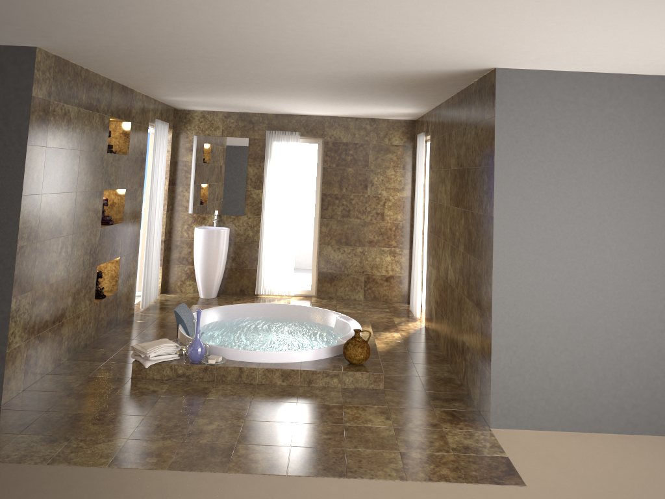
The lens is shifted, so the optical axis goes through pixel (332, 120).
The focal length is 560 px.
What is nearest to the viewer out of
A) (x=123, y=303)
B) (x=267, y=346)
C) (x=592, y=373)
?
(x=592, y=373)

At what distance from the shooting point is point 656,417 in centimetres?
385

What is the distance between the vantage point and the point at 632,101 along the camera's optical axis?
4.06 meters

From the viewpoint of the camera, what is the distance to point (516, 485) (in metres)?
3.12

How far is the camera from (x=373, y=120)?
7881 mm

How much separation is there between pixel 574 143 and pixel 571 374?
5.24 ft

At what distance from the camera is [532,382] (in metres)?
3.86

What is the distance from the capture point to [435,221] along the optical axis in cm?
610

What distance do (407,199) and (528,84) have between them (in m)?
3.97

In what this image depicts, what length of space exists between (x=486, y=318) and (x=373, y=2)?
2.57m

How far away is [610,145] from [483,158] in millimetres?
886

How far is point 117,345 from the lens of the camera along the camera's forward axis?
525cm

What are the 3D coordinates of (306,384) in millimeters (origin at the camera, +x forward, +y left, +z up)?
(4445, 203, -2095)

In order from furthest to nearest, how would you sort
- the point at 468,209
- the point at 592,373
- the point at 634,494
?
the point at 468,209
the point at 592,373
the point at 634,494

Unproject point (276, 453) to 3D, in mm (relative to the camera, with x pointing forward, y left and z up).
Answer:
(3356, 336, -1989)

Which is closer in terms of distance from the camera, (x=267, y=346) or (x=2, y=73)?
(x=2, y=73)

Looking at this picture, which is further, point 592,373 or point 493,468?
point 592,373

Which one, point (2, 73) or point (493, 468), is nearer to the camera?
point (493, 468)

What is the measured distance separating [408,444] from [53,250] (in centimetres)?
303

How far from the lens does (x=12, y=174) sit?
3984 millimetres

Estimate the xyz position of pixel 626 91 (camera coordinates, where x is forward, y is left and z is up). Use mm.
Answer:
(4069, -2131, 211)

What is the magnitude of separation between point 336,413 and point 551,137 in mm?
2486

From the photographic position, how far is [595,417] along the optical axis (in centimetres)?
384
